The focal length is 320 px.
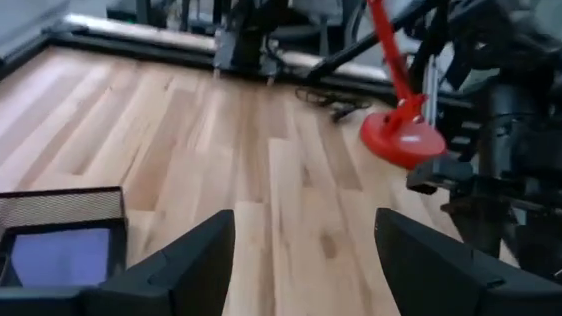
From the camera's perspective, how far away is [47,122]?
17.21 inches

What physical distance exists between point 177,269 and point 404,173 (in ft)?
1.621

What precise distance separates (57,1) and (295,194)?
11.874 feet

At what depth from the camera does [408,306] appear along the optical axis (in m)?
0.084

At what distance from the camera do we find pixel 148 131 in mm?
466

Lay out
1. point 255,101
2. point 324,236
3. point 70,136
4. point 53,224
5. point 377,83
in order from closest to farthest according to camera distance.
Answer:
point 53,224, point 324,236, point 70,136, point 255,101, point 377,83

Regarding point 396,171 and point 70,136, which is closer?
point 70,136

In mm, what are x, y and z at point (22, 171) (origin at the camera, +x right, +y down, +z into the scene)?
(-292, 15, 362)

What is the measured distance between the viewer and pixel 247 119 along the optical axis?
0.543 meters

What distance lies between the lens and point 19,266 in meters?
0.269

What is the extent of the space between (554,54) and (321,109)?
37.6cm

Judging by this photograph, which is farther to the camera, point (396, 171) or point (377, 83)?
point (377, 83)

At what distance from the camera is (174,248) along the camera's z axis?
7.4cm

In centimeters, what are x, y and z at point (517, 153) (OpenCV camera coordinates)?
(20.0, -0.4, 27.2)

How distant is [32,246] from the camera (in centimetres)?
28.4

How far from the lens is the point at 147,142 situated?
1.460 feet

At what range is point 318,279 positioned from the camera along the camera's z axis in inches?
12.96

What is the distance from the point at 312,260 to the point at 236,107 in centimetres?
31.5

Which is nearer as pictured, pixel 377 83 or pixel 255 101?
pixel 255 101

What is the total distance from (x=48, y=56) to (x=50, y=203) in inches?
16.36

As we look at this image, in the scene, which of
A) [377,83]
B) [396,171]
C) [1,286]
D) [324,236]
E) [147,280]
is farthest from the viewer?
[377,83]

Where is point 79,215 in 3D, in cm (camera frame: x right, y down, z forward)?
(-19.3, 5.5, 30.7)

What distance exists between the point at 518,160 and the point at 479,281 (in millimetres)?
266
